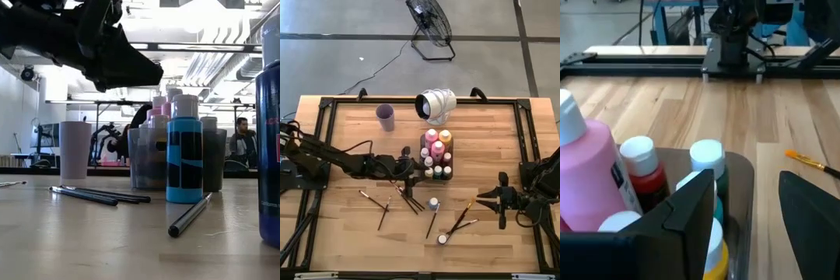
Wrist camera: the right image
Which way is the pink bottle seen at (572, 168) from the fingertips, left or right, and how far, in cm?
left: 9.3 centimeters
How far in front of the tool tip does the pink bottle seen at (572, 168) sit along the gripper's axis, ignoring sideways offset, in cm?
about 2.7 centimeters
